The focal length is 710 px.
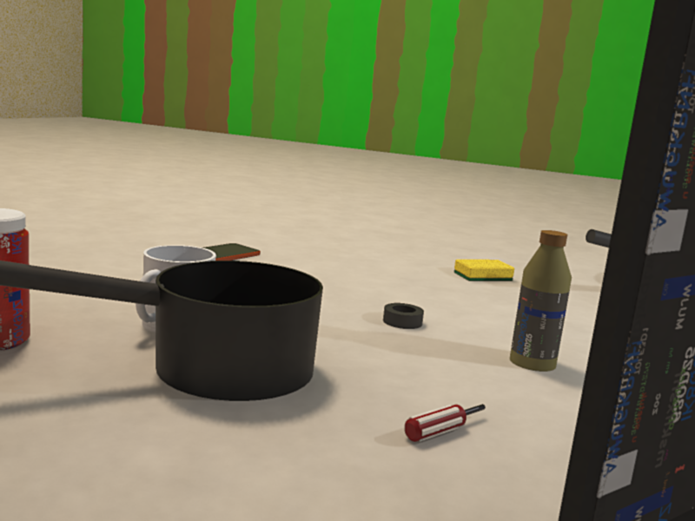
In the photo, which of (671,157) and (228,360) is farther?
(228,360)

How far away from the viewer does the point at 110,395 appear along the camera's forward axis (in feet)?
2.159

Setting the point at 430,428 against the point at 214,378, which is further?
the point at 214,378

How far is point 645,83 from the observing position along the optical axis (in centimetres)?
22.2

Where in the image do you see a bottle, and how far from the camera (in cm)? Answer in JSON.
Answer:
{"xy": [542, 305], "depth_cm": 80.1}

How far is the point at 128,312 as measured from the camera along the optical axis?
88.6cm

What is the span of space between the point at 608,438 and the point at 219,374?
0.465 m

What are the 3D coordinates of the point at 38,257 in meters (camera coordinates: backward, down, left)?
(-1.090, -0.005, 0.477)

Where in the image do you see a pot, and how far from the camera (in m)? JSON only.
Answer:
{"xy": [212, 333], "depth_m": 0.653}

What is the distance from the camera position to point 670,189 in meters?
0.234

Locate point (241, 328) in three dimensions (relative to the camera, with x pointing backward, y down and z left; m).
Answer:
(-0.652, 0.063, 0.097)

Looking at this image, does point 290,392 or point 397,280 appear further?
point 397,280

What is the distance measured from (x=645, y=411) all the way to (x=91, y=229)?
3.941ft

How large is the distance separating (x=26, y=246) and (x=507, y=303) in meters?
0.683

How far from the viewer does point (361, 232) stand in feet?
4.980

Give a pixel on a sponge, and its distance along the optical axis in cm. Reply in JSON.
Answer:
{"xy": [484, 270], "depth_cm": 119.7}

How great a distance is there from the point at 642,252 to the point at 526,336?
59.9 centimetres

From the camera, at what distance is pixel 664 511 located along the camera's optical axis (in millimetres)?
292

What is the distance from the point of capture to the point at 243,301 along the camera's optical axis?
2.678 ft

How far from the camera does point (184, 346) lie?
2.185 ft
